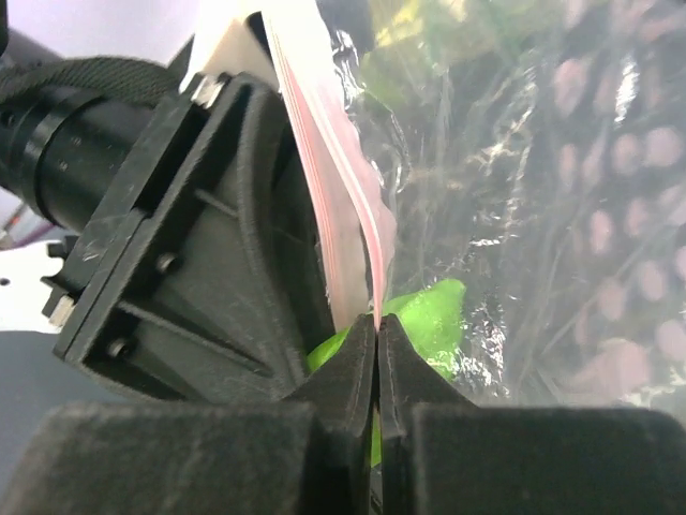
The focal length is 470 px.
Estimate the distance that separates point (341, 168) and point (321, 170). Answer in mm. A rough figure will do.
7 mm

distance from camera to point (416, 39)?
[1] 714 mm
[2] 445 mm
2

please estimate depth for point (341, 168)
[1] 979 mm
[2] 143 mm
[3] 272 mm
[4] 516 mm
2

Point (416, 39) from point (123, 318), distance?
[1] 214 mm
[2] 114 mm
[3] 403 mm
[4] 758 mm
3

